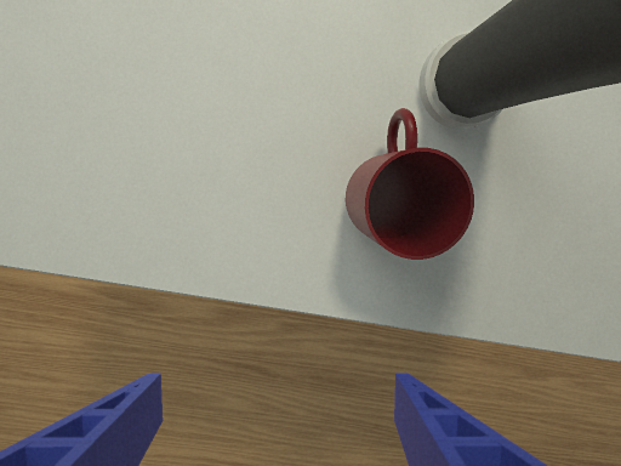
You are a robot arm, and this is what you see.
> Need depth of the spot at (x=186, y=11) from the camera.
370 millimetres.
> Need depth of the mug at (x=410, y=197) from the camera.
408 millimetres.
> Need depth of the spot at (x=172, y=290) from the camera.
408 millimetres.
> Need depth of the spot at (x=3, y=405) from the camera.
1238 millimetres.
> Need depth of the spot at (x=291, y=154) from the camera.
397 millimetres.
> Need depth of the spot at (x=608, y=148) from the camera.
420 millimetres.
